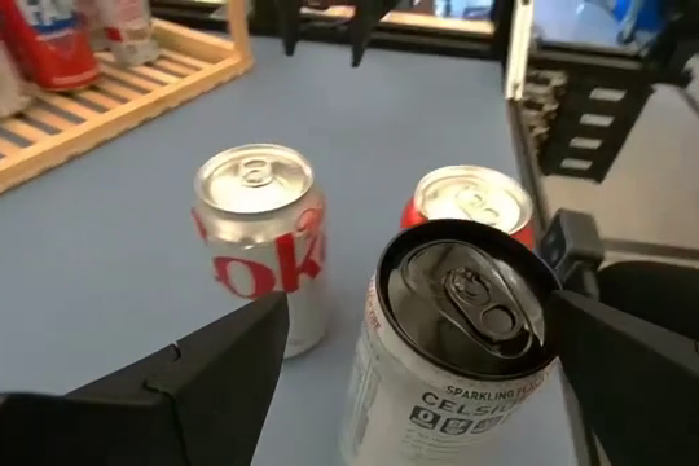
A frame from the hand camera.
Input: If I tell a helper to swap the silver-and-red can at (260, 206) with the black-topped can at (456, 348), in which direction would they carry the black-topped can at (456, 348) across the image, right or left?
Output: left
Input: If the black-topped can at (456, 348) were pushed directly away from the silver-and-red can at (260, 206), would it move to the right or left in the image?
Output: right
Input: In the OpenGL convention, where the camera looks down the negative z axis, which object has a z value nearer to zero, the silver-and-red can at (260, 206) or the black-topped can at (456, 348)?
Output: the black-topped can
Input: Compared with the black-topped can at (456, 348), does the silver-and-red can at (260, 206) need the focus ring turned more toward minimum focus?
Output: no
